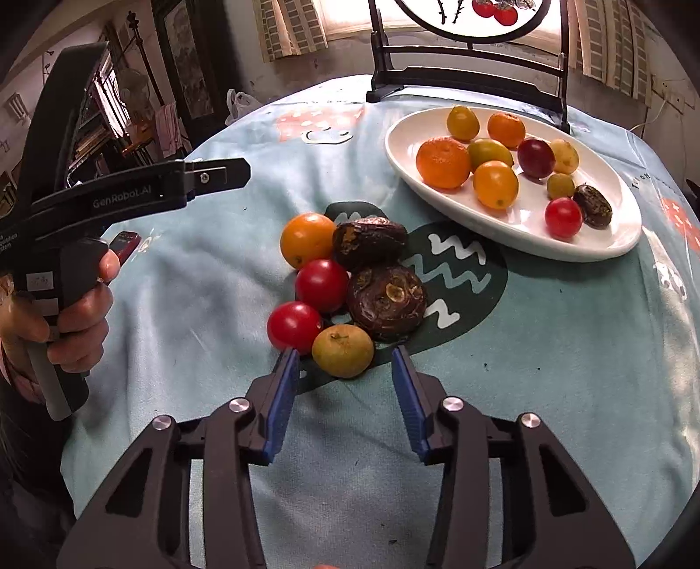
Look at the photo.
the yellow-brown round fruit at 344,350 width (real): 27 mm
deeper of the yellow fruit at 463,123 and the yellow-brown round fruit at 344,350: the yellow fruit
